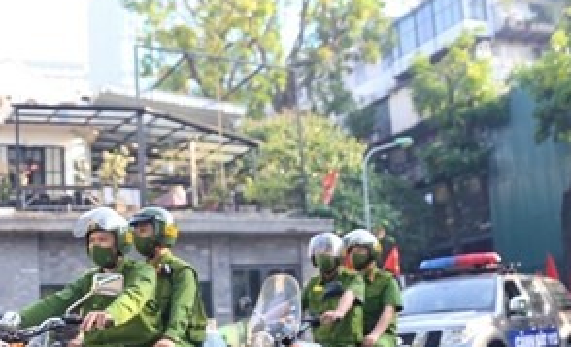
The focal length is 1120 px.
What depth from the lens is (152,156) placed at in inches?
1280

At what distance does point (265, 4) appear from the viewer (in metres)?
43.0

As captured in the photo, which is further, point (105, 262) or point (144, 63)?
point (144, 63)

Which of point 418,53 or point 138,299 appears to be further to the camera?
point 418,53

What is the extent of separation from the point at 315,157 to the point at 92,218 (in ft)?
104

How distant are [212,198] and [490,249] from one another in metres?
17.8

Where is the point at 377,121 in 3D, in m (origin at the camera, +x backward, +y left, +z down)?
(-48.72, -3.97, -2.26)

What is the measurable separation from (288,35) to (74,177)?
52.8ft

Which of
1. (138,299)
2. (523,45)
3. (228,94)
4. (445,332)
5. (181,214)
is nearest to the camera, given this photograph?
(138,299)

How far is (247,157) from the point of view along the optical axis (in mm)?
35771

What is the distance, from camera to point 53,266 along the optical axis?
2760 centimetres

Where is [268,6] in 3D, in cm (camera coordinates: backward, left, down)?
(-4317, 64, -641)

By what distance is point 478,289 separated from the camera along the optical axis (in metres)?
15.1

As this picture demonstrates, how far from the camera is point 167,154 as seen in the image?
31.7m

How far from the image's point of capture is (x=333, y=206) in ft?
127

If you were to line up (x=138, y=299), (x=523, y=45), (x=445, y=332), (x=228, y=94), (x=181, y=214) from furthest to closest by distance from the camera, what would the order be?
(x=523, y=45) > (x=228, y=94) > (x=181, y=214) > (x=445, y=332) > (x=138, y=299)

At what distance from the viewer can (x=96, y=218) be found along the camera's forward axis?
6320 mm

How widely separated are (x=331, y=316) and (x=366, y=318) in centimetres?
96

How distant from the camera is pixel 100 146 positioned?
108 ft

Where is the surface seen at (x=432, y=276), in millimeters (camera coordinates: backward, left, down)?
(-15799, -2044, 1438)

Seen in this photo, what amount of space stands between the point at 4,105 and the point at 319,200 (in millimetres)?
10333

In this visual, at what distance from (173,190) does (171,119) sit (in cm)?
217

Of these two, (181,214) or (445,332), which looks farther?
(181,214)
